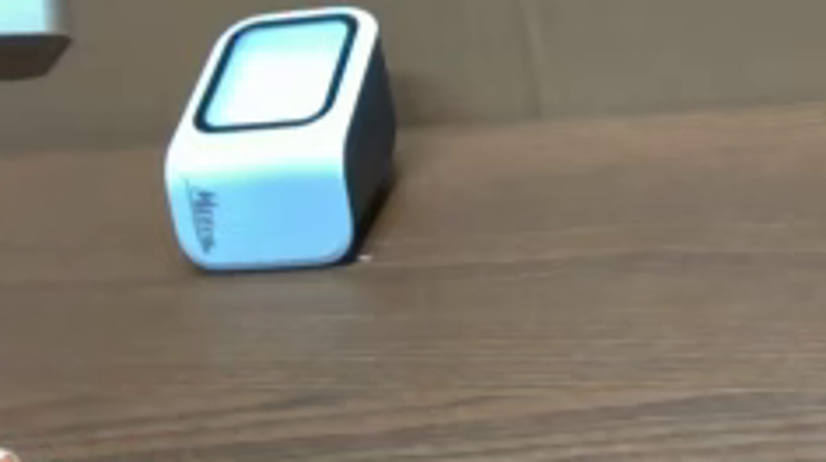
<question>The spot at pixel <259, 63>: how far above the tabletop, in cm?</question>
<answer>The spot at pixel <259, 63> is 8.1cm above the tabletop.</answer>
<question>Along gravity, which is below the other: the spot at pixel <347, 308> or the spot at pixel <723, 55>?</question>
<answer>The one that's lower is the spot at pixel <347, 308>.</answer>
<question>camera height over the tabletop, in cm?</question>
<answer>The lens's height over the tabletop is 25.5cm.</answer>
